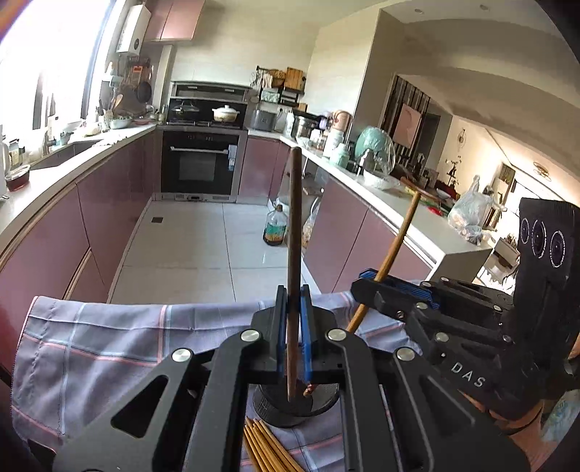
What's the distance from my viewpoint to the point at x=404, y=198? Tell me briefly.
Around 1.12 m.
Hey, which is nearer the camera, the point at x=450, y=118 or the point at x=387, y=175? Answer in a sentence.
The point at x=387, y=175 is the nearer one.
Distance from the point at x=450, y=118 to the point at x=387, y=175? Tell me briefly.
Close to 3.57 m.
